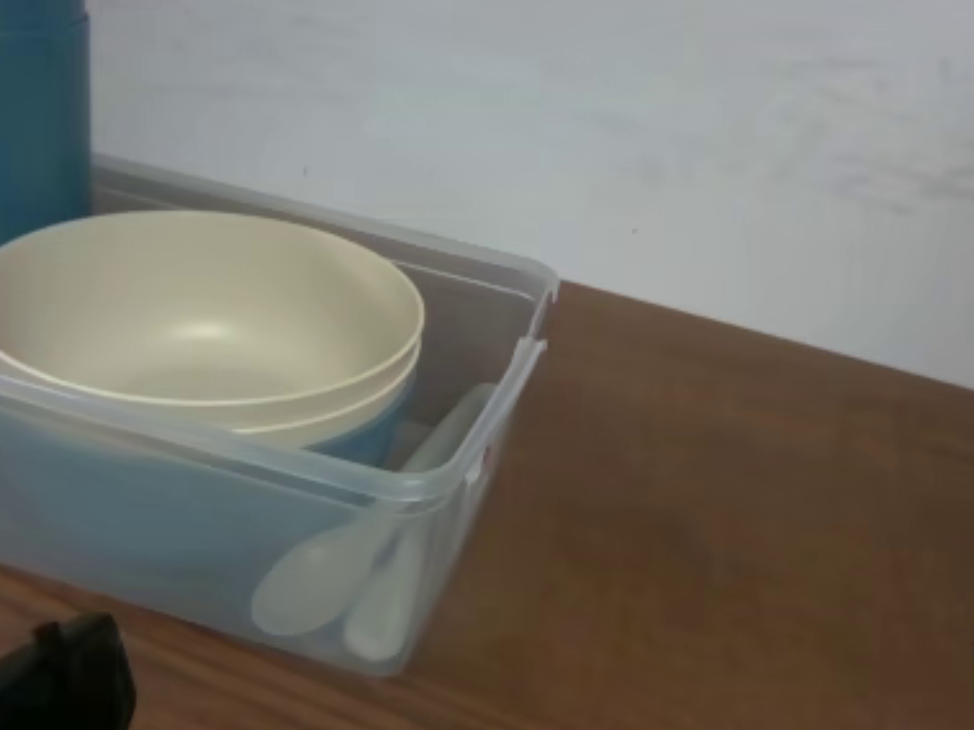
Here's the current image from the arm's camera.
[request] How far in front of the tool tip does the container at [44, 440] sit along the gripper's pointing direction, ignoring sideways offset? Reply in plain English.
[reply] The gripper's remaining advance to be level with the container at [44, 440] is 154 mm.
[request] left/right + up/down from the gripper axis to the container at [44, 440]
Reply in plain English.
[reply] To center the container at [44, 440] on the tool axis, the gripper moves 155 mm to the left and 63 mm down.
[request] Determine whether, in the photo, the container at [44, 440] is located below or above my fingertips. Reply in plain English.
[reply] In the photo, the container at [44, 440] is above the fingertips.
